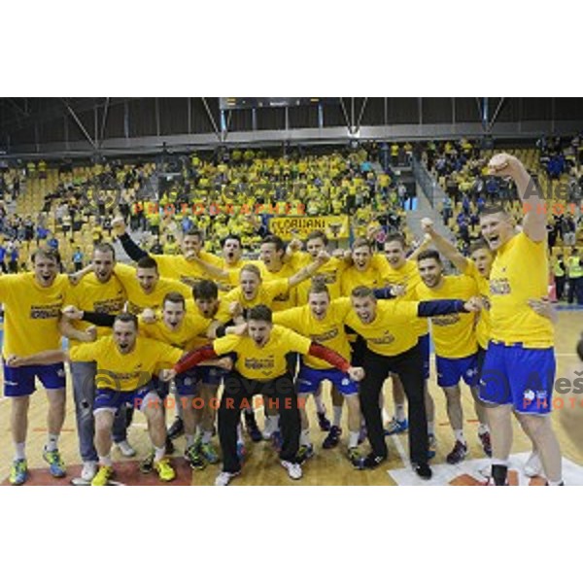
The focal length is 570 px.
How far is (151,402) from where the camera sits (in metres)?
4.63

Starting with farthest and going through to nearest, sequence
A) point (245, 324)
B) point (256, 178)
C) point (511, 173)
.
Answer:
point (256, 178), point (245, 324), point (511, 173)

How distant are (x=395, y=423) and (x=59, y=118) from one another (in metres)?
21.8

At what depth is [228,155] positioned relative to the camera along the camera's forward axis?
72.4 feet

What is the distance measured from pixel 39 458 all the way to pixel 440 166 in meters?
16.8

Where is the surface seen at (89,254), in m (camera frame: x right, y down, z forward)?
(-5.84, -1.08, 16.48)

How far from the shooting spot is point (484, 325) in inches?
187

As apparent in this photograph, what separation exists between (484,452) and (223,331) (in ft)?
8.39

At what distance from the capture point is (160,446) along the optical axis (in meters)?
4.81

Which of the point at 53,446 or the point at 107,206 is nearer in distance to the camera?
the point at 53,446

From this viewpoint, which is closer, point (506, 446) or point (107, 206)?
point (506, 446)

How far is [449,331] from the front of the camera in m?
4.83

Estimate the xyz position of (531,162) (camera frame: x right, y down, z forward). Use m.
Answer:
(8.19, -4.40, 19.45)

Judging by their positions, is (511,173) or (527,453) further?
(527,453)

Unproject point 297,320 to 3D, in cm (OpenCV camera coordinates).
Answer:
(5, 25, 490)

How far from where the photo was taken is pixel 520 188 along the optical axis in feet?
11.9

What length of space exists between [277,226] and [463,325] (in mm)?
10366

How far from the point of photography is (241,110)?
2209cm

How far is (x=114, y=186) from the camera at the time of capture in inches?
798

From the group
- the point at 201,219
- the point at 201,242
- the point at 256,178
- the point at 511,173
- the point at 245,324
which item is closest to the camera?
the point at 511,173

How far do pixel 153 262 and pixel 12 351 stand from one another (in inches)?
53.1

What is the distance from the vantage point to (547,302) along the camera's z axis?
12.7 ft

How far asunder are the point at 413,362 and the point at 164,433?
7.12ft
